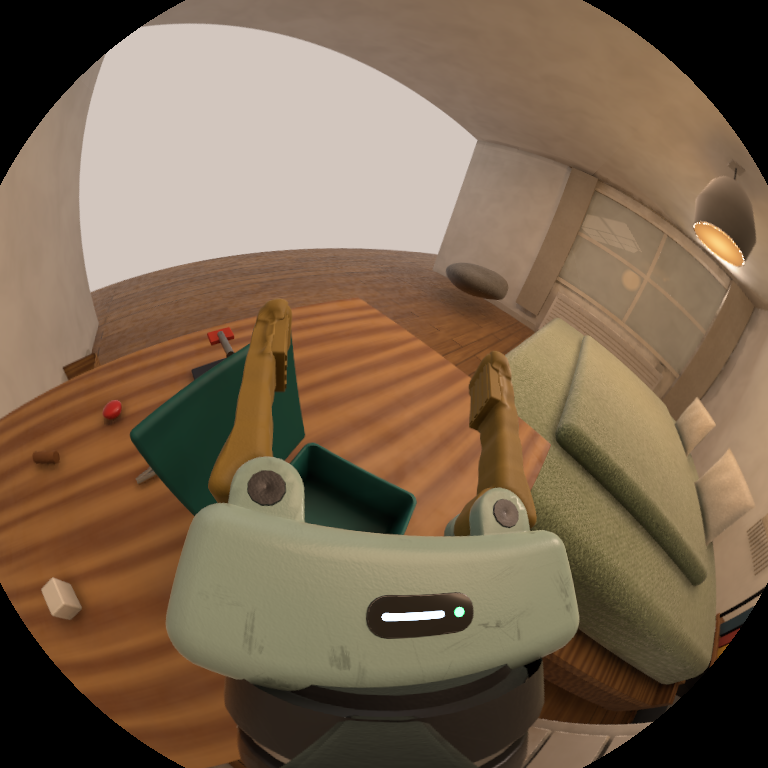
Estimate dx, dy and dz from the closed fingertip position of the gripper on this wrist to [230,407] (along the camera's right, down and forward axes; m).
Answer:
(-0.095, 0.034, 0.005)

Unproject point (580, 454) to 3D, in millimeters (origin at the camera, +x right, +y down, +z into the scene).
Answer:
(594, 213, 612)

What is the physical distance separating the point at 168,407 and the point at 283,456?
12.8cm

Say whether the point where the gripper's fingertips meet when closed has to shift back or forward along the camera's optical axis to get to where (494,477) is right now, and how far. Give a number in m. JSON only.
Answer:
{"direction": "back", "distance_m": 0.055}

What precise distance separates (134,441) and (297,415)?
0.475ft

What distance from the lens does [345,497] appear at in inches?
10.75

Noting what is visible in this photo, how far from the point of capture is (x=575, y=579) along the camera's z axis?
1.321 feet

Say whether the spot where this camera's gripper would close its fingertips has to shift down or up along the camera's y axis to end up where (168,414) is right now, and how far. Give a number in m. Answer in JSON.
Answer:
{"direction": "down", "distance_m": 0.035}

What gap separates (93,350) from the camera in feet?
3.54

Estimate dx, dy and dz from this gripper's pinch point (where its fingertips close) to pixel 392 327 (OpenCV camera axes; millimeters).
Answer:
(18, -115, 478)

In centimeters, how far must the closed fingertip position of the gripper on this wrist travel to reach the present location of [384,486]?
15.4

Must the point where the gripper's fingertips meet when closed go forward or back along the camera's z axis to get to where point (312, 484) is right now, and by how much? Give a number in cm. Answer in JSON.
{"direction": "forward", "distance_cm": 14.1}

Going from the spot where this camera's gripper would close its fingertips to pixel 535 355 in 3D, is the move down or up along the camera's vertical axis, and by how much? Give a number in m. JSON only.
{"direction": "up", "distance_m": 0.121}

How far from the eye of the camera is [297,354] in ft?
1.47

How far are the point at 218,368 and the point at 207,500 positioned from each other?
0.09m

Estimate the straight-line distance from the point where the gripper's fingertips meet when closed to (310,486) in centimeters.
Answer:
21.2

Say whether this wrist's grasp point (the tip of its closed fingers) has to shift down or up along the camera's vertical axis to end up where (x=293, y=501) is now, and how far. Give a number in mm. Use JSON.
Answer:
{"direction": "down", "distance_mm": 47}

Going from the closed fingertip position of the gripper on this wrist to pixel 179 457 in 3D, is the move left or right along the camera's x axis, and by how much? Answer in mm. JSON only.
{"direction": "left", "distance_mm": 113}

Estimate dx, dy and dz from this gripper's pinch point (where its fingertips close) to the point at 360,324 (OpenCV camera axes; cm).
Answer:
(-5.6, -11.6, 45.1)

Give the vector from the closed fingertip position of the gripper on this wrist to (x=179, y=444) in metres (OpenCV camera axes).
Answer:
(-0.110, 0.052, -0.029)
